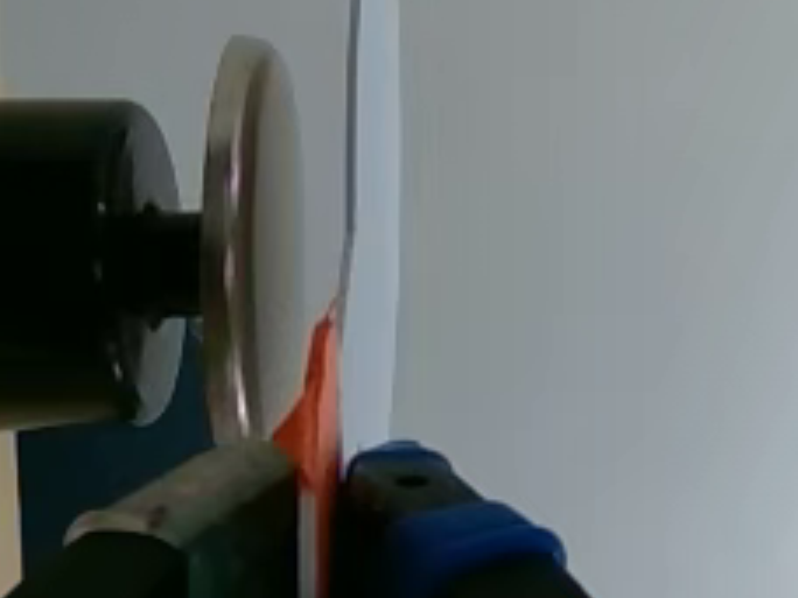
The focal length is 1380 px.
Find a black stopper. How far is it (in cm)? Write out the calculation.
Position in the image: (26, 239)
Endpoints: (29, 103), (29, 424)
Apparent size = 424 - 103 = 321 px
True size ≈ 3.5 cm
Distance from the camera = focal length · true size / apparent size = 1380 · 3.5 / 321 = 15.0 cm
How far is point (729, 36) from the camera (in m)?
1.143
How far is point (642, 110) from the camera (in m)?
1.212
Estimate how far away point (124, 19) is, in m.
1.104
